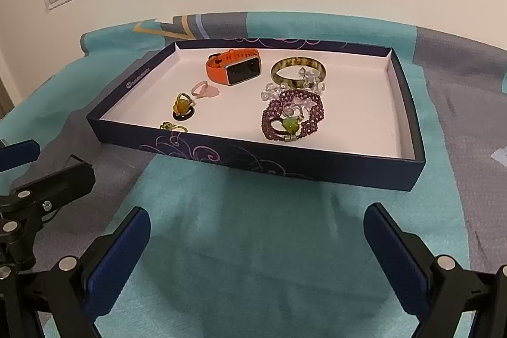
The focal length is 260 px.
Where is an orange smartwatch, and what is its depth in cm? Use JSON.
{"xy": [231, 67], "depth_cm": 27.8}
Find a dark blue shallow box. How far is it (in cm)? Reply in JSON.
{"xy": [281, 159], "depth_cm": 17.8}
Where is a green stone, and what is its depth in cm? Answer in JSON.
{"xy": [291, 123], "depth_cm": 22.1}
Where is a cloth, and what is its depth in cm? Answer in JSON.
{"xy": [257, 289], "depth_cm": 13.0}
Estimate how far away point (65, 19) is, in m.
0.53
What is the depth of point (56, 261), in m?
0.14
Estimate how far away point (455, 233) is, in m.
0.13
